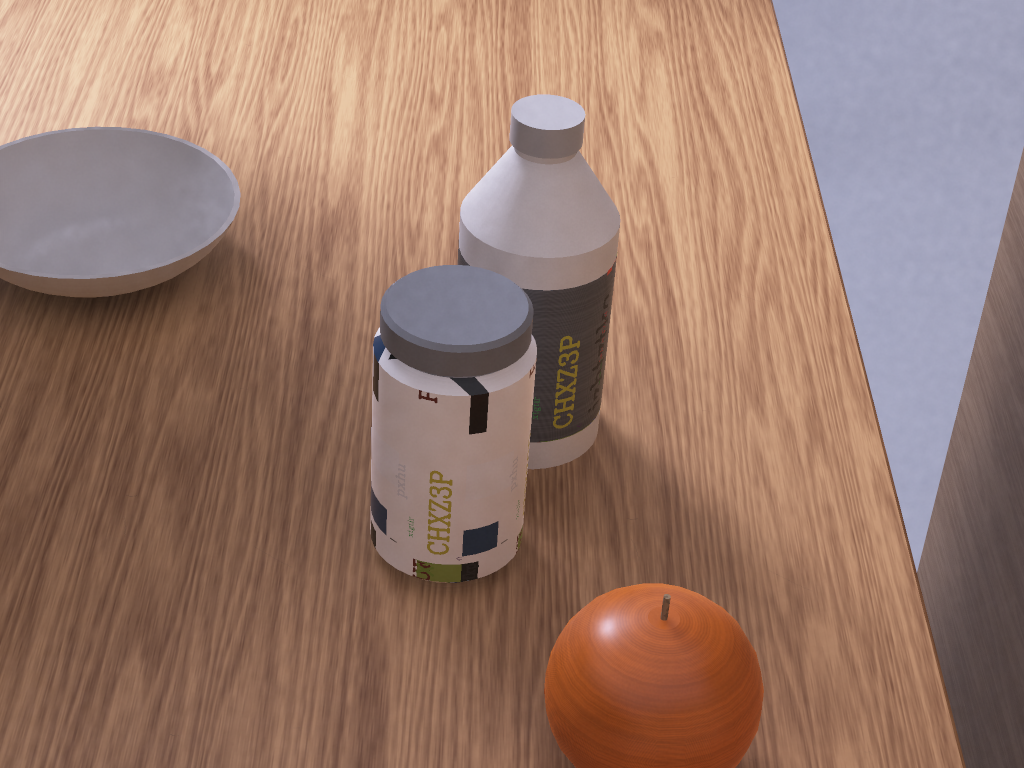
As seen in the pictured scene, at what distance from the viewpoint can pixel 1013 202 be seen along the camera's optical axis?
4.861 feet

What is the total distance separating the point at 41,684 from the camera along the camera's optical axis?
70.0 cm

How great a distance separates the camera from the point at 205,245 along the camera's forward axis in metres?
0.888

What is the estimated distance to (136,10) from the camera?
1161 millimetres

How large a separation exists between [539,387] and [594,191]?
0.088 m

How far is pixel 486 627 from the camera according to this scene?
738mm

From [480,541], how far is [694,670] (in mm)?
136

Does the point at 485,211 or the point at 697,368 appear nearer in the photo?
the point at 485,211

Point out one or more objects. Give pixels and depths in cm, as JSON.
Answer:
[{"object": "bottle", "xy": [555, 261], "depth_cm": 75.5}]

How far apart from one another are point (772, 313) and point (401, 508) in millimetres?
275

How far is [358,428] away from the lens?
0.836 metres

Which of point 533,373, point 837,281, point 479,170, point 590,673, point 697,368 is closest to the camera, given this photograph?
point 590,673

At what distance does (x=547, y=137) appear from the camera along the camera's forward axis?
0.742 meters

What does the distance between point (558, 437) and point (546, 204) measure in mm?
113

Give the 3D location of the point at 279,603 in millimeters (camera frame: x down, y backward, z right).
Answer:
(87, -742, -93)

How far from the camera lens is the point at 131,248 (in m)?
0.936

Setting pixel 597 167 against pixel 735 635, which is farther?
pixel 597 167

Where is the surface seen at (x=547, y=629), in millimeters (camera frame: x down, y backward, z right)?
(97, -739, 14)
